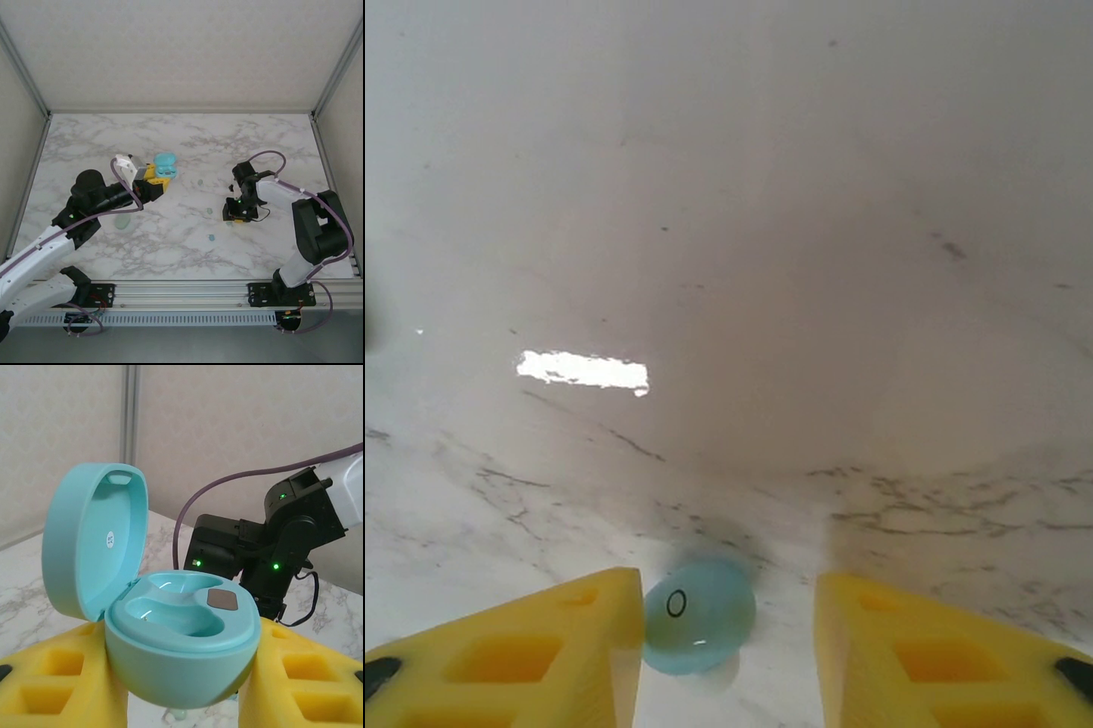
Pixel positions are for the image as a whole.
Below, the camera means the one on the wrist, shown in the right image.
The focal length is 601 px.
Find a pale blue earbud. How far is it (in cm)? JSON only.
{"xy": [696, 615], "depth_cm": 9.5}
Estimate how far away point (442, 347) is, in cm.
9.6
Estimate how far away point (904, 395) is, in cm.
7.9
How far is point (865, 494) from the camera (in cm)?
8.7
